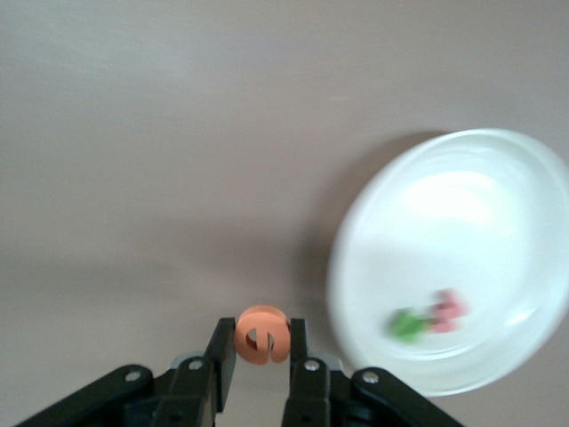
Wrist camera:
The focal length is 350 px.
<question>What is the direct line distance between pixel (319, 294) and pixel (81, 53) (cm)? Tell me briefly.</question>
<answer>The straight-line distance between pixel (319, 294) and pixel (81, 53) is 21.5 centimeters.</answer>
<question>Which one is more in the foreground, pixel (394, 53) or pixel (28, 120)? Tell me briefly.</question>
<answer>Checking pixel (394, 53) against pixel (28, 120), the one with less depth is pixel (28, 120).</answer>
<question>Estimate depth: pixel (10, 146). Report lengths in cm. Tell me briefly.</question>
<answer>From where the picture was taken, pixel (10, 146) is about 19.7 centimeters away.</answer>
